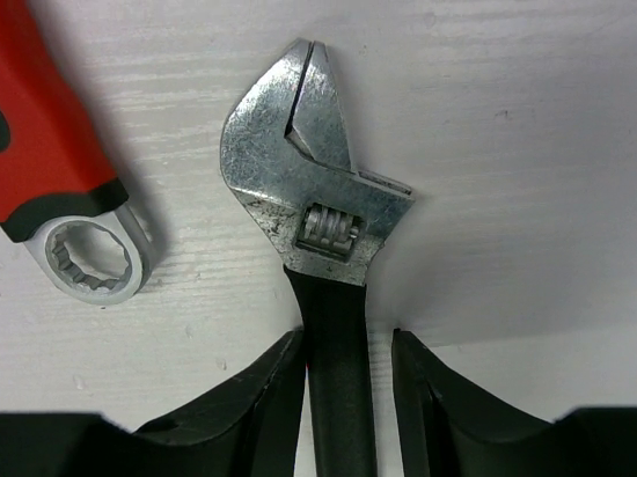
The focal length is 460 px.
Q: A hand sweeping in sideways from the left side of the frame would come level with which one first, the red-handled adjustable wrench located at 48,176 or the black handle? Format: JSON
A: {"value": "the red-handled adjustable wrench"}
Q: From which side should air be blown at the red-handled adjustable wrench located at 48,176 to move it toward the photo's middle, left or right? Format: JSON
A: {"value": "left"}
